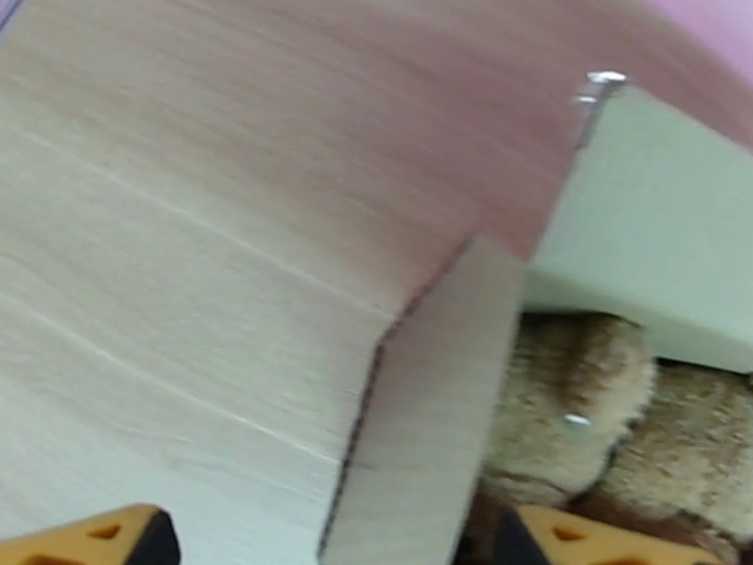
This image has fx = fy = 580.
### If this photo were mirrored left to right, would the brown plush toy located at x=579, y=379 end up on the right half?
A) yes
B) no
B)

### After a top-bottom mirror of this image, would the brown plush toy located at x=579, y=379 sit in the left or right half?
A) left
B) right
B)

